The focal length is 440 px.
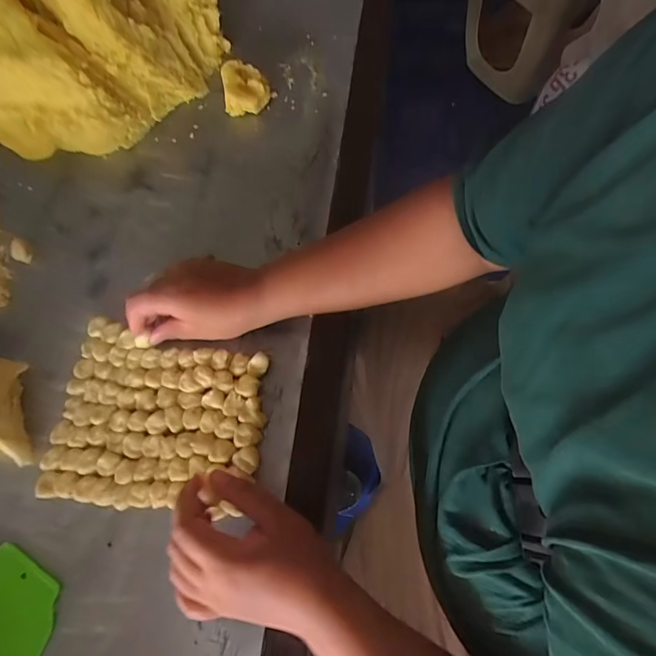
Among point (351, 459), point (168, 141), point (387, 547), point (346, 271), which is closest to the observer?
point (346, 271)

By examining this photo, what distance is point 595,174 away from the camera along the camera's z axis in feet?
0.736

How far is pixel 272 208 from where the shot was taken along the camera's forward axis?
0.501m

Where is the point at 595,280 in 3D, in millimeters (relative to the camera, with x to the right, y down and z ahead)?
(130, -23, 213)

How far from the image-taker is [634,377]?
18.7 cm

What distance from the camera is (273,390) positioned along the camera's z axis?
43.4cm

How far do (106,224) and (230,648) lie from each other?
1.455 ft

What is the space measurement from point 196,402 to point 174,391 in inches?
0.97

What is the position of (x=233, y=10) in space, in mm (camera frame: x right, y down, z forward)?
(-153, -515, 710)

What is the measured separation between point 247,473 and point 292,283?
0.177m

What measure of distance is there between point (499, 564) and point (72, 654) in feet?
1.166

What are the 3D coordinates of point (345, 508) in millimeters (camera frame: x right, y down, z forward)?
(40, 417, 1010)

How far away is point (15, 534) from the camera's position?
1.326ft

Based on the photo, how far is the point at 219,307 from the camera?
1.320 feet

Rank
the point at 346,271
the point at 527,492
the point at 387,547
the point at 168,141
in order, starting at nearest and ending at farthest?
the point at 527,492, the point at 346,271, the point at 387,547, the point at 168,141

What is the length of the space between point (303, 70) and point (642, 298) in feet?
1.654

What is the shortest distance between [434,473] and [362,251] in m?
0.193

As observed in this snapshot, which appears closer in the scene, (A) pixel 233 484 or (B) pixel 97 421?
(A) pixel 233 484

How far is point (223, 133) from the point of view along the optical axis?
0.539 meters

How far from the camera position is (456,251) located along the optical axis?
386mm

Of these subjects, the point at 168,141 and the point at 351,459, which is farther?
the point at 351,459

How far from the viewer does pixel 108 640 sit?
0.369 metres

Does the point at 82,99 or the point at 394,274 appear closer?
the point at 394,274
